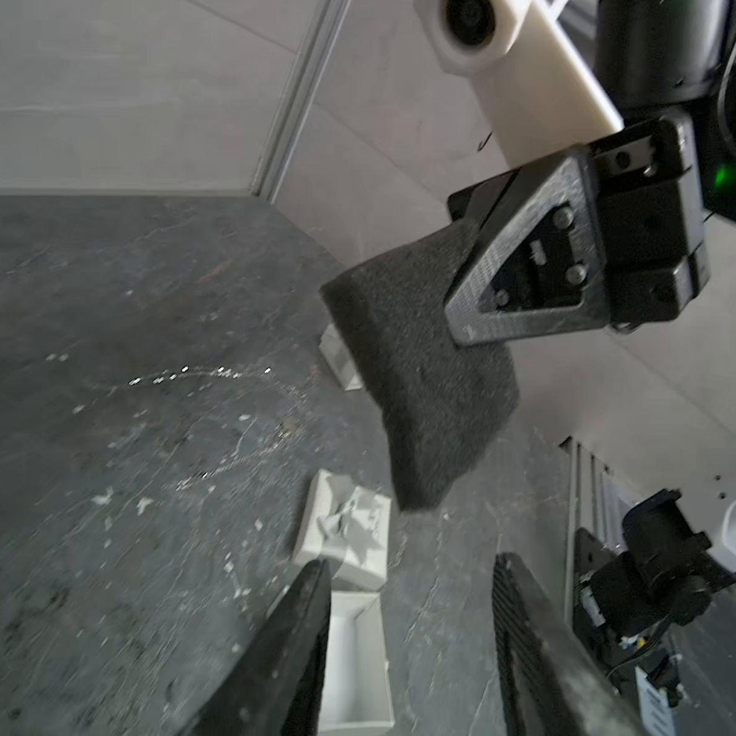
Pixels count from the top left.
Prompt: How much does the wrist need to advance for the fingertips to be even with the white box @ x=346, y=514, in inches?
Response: Estimated 7.3 in.

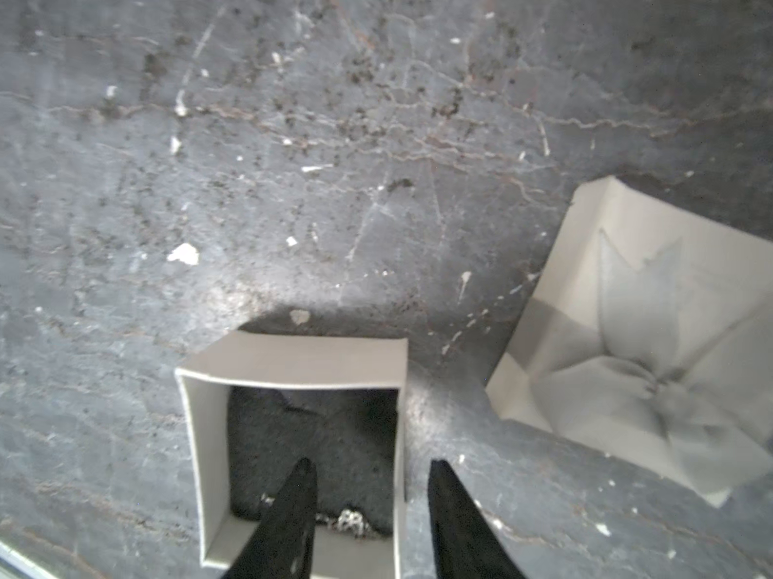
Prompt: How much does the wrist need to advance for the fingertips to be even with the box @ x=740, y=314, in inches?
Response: Estimated 0.6 in.

